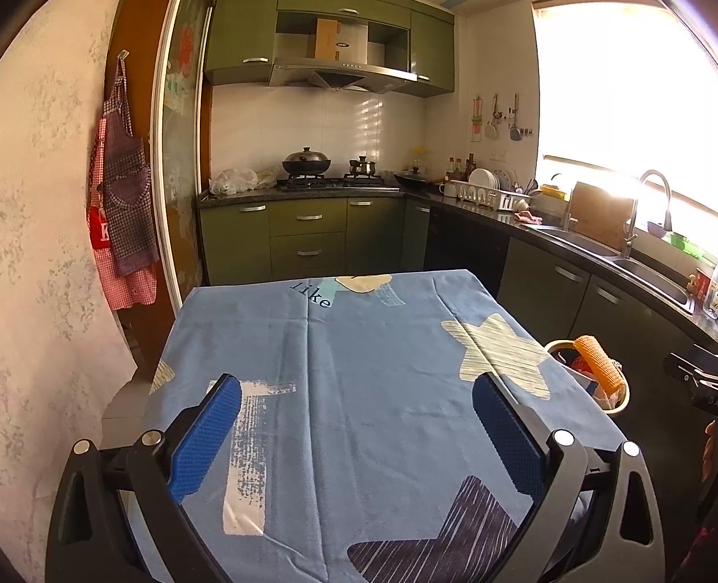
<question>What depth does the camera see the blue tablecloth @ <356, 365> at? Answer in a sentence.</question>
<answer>From where the picture was taken, the blue tablecloth @ <356, 365> is about 0.387 m away.</answer>
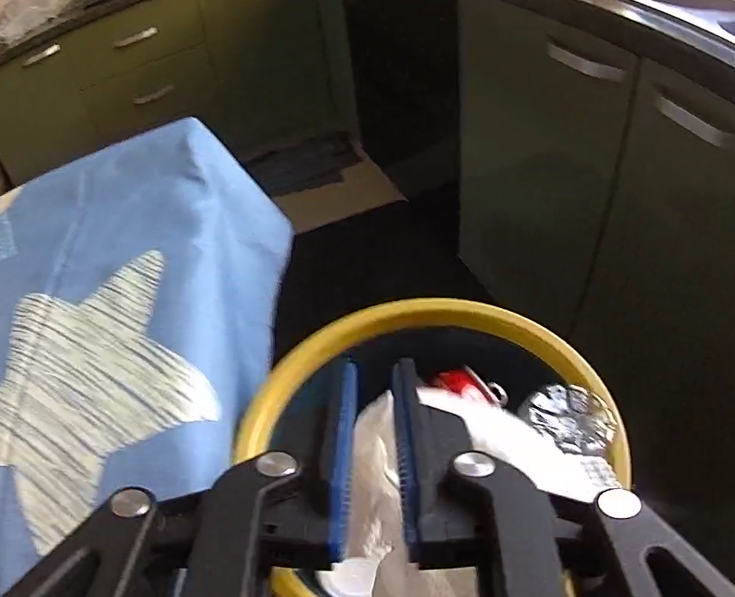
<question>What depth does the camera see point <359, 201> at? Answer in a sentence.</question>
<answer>From where the picture was taken, point <359, 201> is about 1.481 m away.</answer>
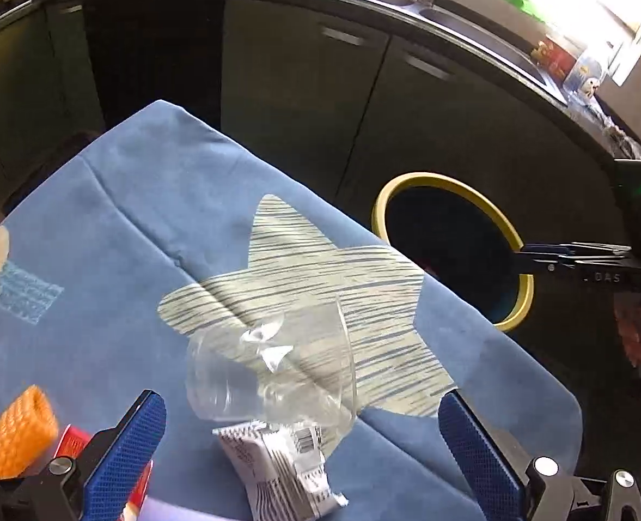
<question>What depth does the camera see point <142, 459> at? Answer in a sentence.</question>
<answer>From where the picture was taken, point <142, 459> is about 0.078 m away.</answer>
